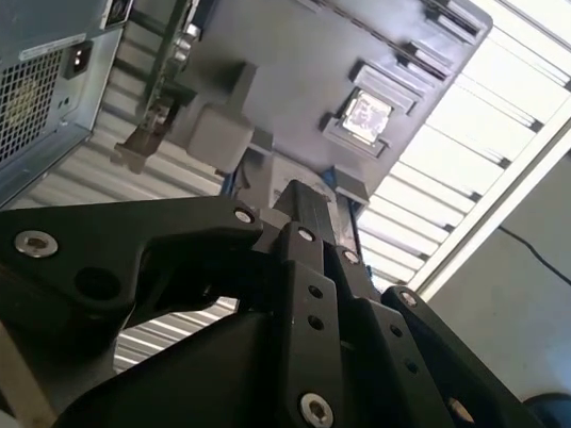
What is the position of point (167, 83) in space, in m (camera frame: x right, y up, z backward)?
(-0.092, 0.102, -0.330)

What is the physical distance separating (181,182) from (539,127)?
1.052ft

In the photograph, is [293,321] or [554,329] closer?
[293,321]

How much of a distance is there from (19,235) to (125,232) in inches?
0.73

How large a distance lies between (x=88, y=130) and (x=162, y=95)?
10.9 centimetres

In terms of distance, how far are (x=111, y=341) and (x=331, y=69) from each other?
29.8 centimetres

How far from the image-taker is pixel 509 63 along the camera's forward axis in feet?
1.092

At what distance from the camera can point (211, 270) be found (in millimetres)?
107

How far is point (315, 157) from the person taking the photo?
367 mm

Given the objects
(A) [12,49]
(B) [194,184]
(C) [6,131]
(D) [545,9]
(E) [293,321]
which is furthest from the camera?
(B) [194,184]

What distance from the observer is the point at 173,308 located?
98mm

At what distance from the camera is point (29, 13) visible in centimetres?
18.4

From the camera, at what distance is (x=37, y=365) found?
0.064 meters

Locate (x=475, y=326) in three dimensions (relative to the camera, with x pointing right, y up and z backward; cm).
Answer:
(72.7, -43.0, -159.5)

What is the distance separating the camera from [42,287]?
0.063 m

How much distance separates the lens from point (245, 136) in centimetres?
21.8

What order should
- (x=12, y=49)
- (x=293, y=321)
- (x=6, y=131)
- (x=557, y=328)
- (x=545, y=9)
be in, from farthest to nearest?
(x=557, y=328)
(x=545, y=9)
(x=6, y=131)
(x=12, y=49)
(x=293, y=321)

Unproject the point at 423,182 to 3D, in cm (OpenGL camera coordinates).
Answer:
(12.8, 2.9, -38.9)

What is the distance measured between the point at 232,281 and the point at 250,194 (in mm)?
179

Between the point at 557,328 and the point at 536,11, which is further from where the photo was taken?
the point at 557,328

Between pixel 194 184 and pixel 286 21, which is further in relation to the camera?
pixel 194 184

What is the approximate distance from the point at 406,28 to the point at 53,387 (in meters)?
0.323

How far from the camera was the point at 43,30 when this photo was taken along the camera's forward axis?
202 mm
